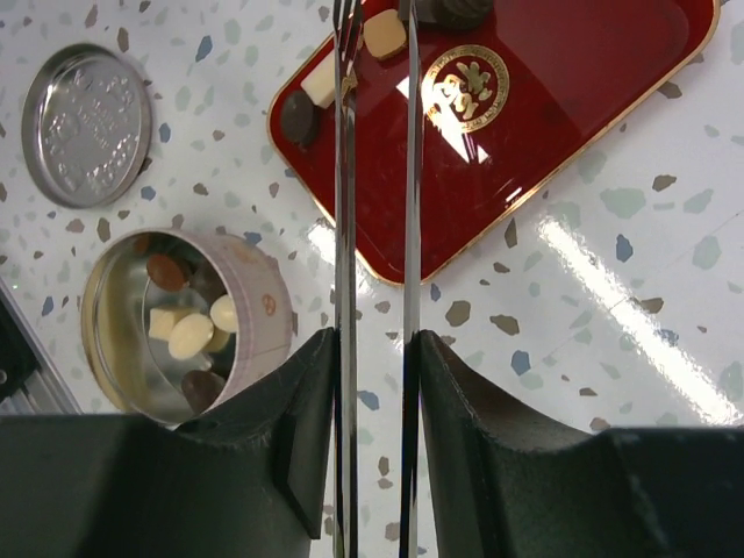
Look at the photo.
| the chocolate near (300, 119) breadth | 26 millimeters |
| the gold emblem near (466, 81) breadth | 55 millimeters |
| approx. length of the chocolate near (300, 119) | 38 millimeters |
